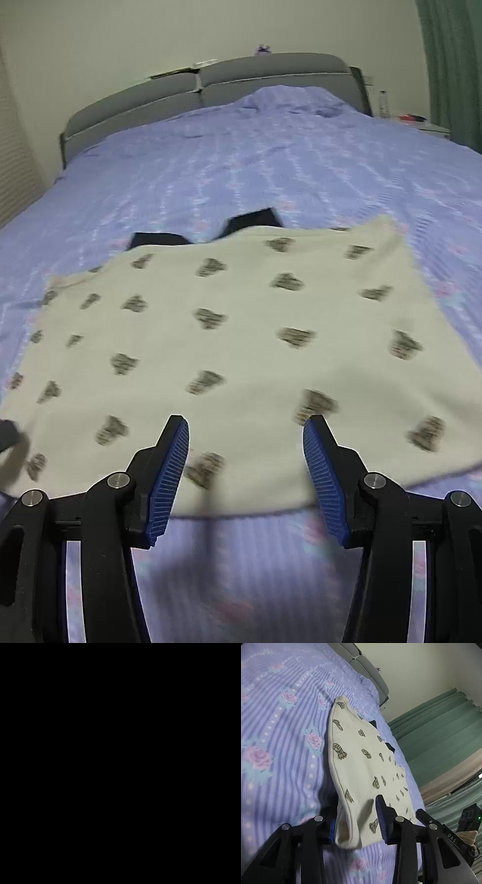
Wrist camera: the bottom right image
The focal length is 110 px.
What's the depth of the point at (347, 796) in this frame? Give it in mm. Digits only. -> 93
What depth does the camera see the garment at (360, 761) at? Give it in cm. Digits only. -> 14.6
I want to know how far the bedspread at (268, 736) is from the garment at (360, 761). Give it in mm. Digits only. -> 110
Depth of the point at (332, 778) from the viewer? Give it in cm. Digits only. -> 9.3
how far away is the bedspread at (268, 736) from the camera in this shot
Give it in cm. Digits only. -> 5.8
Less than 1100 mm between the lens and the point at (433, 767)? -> No
